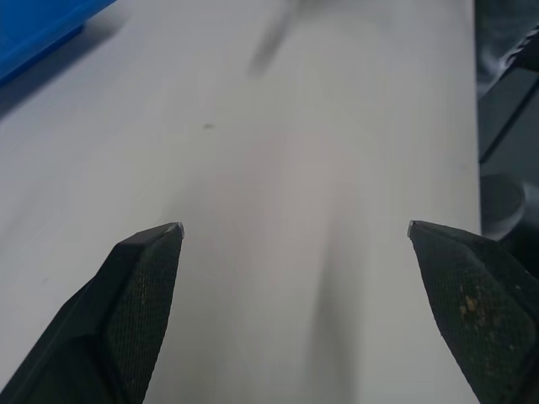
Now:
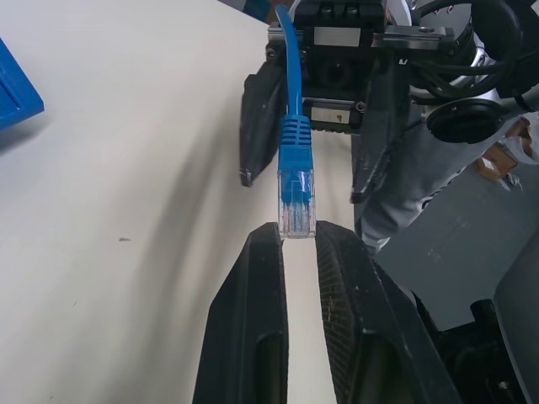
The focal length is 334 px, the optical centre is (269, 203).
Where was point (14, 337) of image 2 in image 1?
[110, 222]
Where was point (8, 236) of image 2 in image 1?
[95, 133]
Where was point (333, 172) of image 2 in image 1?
[440, 53]
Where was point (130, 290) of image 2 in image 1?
[211, 182]
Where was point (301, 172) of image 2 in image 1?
moved
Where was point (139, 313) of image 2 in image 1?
[222, 203]
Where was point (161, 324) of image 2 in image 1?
[244, 214]
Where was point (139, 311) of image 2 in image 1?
[222, 202]
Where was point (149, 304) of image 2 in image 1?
[231, 195]
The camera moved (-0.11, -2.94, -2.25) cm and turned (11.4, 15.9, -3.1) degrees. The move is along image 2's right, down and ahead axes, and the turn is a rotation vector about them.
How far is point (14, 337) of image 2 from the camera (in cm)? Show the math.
Match in image 1: (110, 222)
Lens distortion: small
Corrected for the turn = (110, 222) rotated by (-11.4, -15.9, 3.1) degrees = (-37, 288)
Shift in x = -37 − 14 = -51 px
Pixels from centre = -37 − 269 = -306 px
Depth = (focal length × move right − pixels from centre × move ahead) ÷ shift = (334 × (-0.11) − (-306) × (-2.25)) ÷ (-51) = (-36.74 − 688.5) ÷ (-51) = -725.24 ÷ (-51) = 14.2 cm
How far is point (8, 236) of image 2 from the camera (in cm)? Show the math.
Match in image 1: (95, 133)
Lens distortion: small
Corrected for the turn = (95, 133) rotated by (-11.4, -15.9, 3.1) degrees = (-36, 180)
Shift in y = 180 − 236 = -56 px
Pixels from centre = 180 − 203 = -23 px
Depth = (focal length × move down − pixels from centre × move ahead) ÷ shift = (334 × (-2.94) − (-23) × (-2.25)) ÷ (-56) = (-981.96 − 51.75) ÷ (-56) = -1033.71 ÷ (-56) = 18.5 cm
